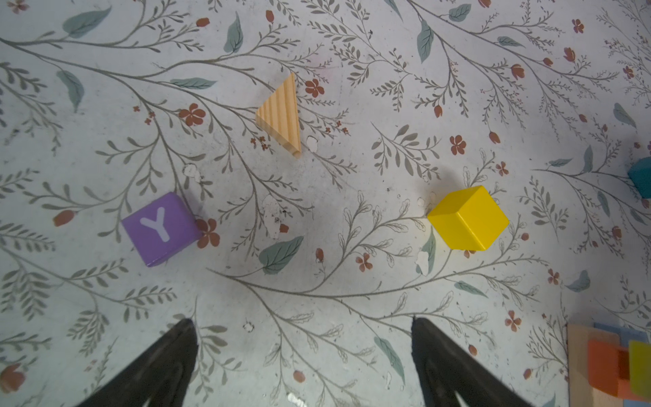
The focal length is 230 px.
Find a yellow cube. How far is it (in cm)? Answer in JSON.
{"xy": [469, 219], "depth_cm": 15.0}
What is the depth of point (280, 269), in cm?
15.3
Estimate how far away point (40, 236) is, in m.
0.13
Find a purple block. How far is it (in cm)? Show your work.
Position in the image: (161, 229)
Endpoints: (147, 205), (176, 252)
Apparent size = sqrt((176 - 147)^2 + (252 - 205)^2) = 55 px
Physical size: about 3.0 cm
Distance from the camera = focal length * physical size / apparent size = 230 * 3.0 / 55 = 12.5 cm
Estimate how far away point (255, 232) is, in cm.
15.4
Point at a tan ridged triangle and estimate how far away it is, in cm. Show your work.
Position in the image: (276, 116)
Endpoints: (256, 118), (297, 115)
Apparent size = sqrt((297 - 256)^2 + (118 - 115)^2) = 41 px
Physical size: about 2.8 cm
Distance from the camera = focal length * physical size / apparent size = 230 * 2.8 / 41 = 15.7 cm
